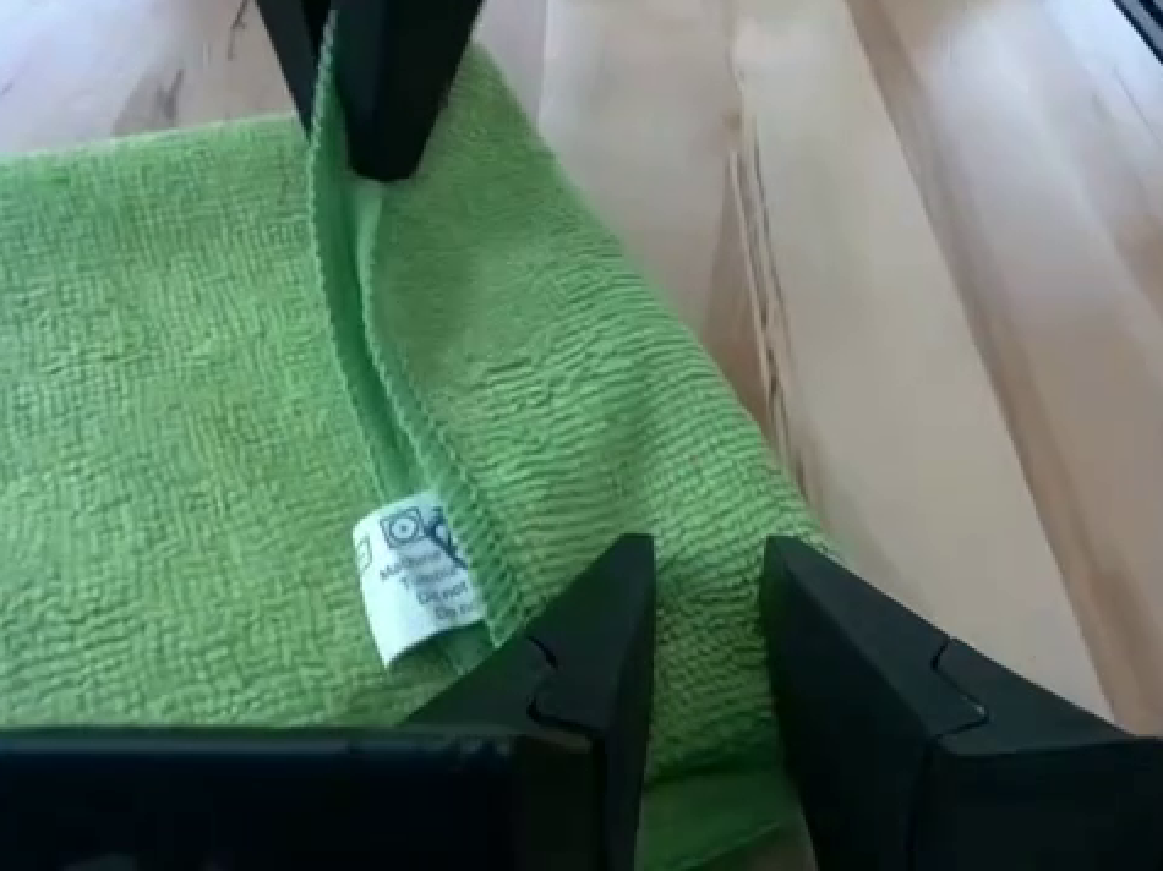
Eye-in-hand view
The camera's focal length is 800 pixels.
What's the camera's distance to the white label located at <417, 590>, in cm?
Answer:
10.6 centimeters
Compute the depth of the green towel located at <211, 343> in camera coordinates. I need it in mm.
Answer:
133 millimeters
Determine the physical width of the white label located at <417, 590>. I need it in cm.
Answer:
1.4 centimeters
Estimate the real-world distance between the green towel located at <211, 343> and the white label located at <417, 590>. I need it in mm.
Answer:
63 millimeters
